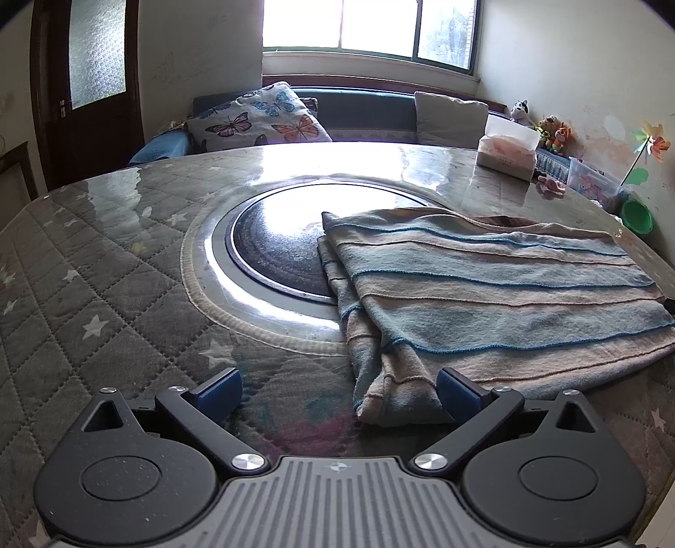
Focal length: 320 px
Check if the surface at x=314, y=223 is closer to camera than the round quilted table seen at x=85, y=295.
no
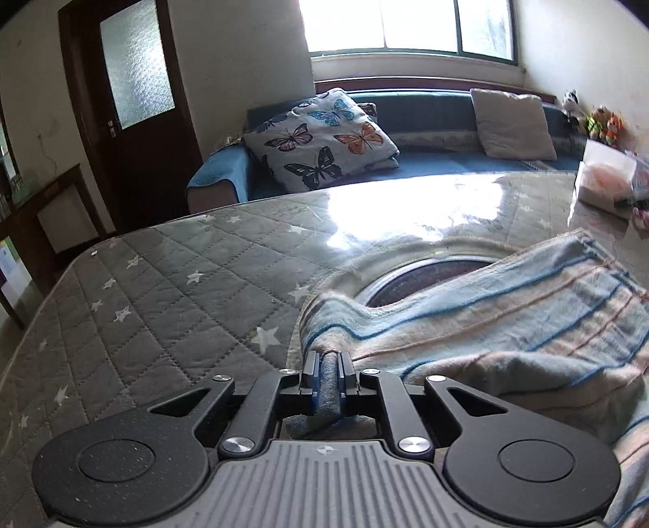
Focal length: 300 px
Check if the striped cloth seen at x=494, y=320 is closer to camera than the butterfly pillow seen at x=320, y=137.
yes
